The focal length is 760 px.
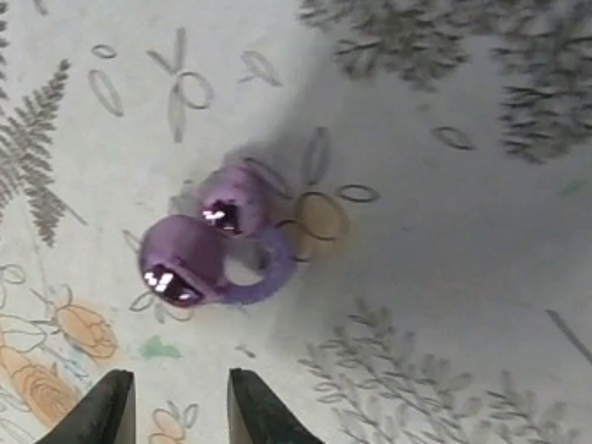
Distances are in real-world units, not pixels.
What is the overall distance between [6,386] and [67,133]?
0.103m

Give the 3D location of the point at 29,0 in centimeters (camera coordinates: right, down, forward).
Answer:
(-5.2, -4.3, 14.5)

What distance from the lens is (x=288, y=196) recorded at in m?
0.139

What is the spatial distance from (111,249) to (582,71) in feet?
0.334

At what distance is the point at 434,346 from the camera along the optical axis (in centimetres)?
13.9

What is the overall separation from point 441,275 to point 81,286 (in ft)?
0.294

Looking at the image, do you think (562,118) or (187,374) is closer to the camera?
(562,118)

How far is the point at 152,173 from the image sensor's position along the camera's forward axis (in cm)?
15.2

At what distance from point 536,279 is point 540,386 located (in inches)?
0.83

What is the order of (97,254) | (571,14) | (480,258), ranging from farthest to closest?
1. (97,254)
2. (480,258)
3. (571,14)

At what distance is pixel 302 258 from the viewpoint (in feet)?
0.473

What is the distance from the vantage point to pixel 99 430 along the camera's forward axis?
0.332 ft

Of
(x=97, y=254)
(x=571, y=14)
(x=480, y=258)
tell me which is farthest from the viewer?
(x=97, y=254)

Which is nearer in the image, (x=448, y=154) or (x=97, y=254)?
(x=448, y=154)

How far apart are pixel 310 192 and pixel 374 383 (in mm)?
41

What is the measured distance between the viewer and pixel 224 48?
13.0cm

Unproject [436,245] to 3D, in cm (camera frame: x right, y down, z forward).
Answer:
(2.2, 0.4, 12.9)

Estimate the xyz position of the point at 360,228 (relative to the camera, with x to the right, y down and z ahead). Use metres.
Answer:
(0.011, 0.001, 0.135)

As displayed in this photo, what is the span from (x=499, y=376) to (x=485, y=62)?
5.5 cm

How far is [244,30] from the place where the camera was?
0.127 meters

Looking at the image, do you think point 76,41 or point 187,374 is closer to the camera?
point 76,41

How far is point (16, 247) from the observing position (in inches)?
7.26

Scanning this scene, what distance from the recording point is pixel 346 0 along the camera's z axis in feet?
0.384
